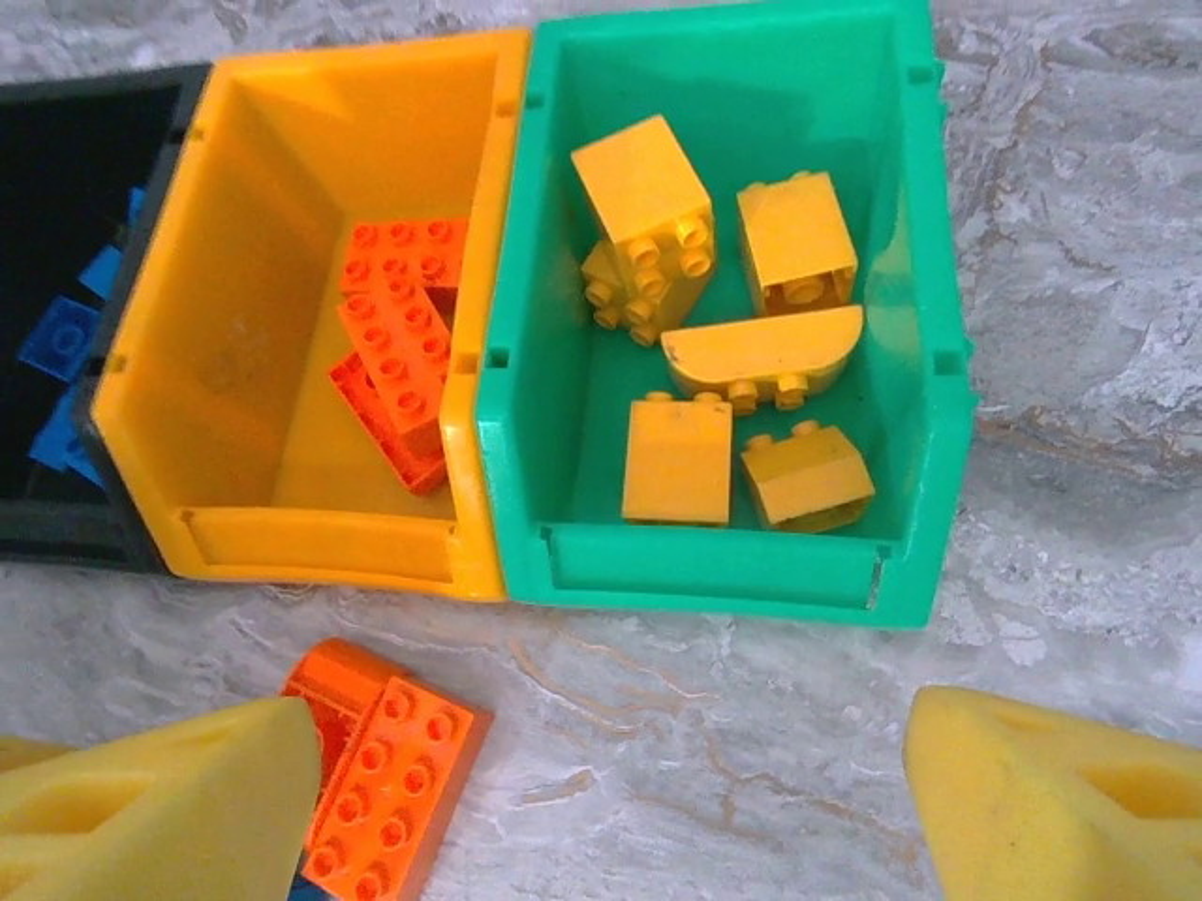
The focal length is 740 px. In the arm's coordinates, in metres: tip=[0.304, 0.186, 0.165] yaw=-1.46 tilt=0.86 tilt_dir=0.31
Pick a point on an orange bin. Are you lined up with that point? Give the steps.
Orange bin: at (322, 541)
Going straight down, the gripper lands at: (716, 743)
Gap right in the picture ≈ -0.115 m
Gap up in the picture ≈ 0.061 m
Picture right, in the arm's axes = (cos(yaw), sin(yaw)) = (cos(-1.46), sin(-1.46)) = (0.111, -0.994)
Picture up, in the arm's axes = (-sin(yaw), cos(yaw)) = (0.994, 0.111)
Move = gap right × picture right + gap up × picture up = -0.115 × (0.111, -0.994) + 0.061 × (0.994, 0.111) = (0.048, 0.121) m
Goal = tip + move = (0.304, 0.186) + (0.048, 0.121) = (0.352, 0.307) m
Length of the move = √(0.048² + 0.121²) = 0.130 m
Lined up (within 0.02 m)? 0.130 ≥ 0.02, so no
